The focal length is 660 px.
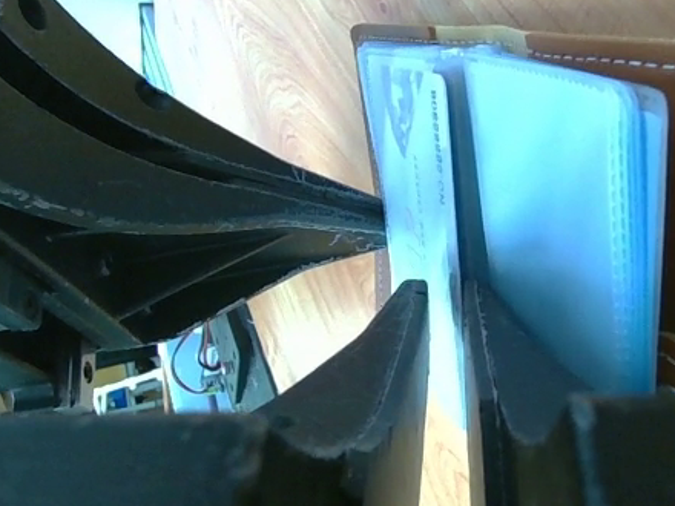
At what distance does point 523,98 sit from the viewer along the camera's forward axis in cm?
10.7

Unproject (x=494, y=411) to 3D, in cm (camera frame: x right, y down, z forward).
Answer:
(1.8, 1.8, 7.4)

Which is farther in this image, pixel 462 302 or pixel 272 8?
pixel 272 8

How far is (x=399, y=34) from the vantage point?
186mm

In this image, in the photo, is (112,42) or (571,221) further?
(112,42)

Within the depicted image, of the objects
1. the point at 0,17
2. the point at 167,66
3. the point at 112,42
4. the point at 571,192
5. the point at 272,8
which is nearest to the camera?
the point at 571,192

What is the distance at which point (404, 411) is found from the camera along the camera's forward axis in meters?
0.083

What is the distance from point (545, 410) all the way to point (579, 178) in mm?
38

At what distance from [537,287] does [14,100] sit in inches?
3.95

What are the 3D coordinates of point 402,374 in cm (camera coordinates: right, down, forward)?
(0.9, 1.6, 9.0)

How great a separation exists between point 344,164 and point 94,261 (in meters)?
0.104

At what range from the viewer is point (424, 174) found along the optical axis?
14.8 centimetres

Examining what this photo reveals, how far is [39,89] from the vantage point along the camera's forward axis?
0.457 ft

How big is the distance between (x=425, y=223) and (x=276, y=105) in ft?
0.586

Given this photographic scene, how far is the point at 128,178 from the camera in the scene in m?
0.148

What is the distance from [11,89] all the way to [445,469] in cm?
15.9

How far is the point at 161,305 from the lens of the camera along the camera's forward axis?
0.199 m

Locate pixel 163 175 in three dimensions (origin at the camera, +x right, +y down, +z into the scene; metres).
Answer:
(-0.038, -0.018, 0.155)

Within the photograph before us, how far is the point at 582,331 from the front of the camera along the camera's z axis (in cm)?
10.4

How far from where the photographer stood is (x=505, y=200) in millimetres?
122

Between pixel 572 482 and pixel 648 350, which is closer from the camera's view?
pixel 572 482

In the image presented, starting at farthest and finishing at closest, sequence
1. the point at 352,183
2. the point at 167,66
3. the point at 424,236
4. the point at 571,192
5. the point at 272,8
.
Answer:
the point at 167,66, the point at 272,8, the point at 352,183, the point at 424,236, the point at 571,192
